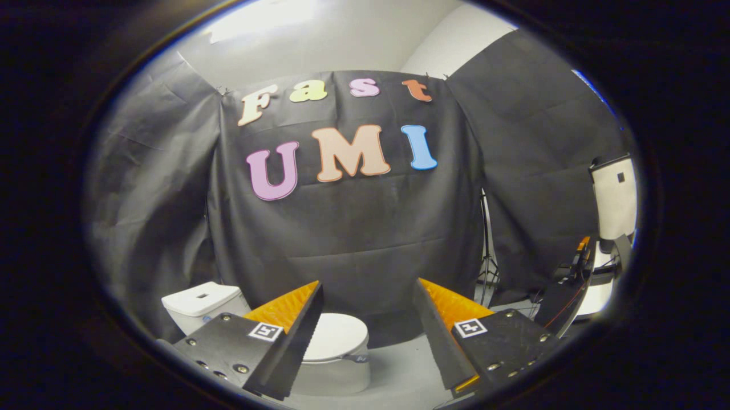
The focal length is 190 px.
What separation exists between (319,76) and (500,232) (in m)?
1.653

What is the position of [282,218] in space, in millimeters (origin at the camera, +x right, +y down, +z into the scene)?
(-426, 36, 836)

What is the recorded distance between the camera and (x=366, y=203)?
0.880 metres

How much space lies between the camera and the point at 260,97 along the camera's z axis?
88.4 cm

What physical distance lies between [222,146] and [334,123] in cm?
71.3

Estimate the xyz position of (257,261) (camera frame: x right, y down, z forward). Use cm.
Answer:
(-56.5, 28.3, 78.8)

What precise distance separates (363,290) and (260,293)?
541 millimetres

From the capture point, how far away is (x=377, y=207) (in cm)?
88.7

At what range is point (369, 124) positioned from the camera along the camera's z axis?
3.066 feet

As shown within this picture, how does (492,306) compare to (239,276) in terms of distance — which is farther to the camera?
(492,306)

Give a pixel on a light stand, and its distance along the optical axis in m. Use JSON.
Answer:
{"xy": [488, 257], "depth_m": 0.916}

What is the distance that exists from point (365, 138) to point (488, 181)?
77.3 centimetres

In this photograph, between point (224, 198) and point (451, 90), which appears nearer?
point (224, 198)

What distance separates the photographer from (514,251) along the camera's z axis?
2.601ft

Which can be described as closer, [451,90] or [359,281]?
[359,281]

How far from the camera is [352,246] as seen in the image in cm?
85.1

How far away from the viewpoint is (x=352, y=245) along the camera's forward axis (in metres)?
0.852

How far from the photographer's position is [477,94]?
95.2 cm

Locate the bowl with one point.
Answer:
(336,373)
